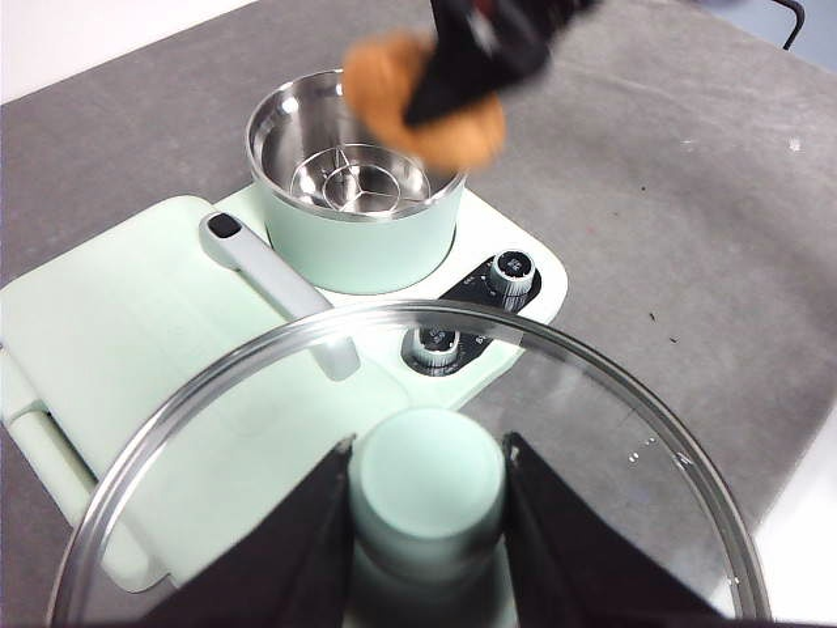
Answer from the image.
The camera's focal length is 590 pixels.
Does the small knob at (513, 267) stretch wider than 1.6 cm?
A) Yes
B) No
A
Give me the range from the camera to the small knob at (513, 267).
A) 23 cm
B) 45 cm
B
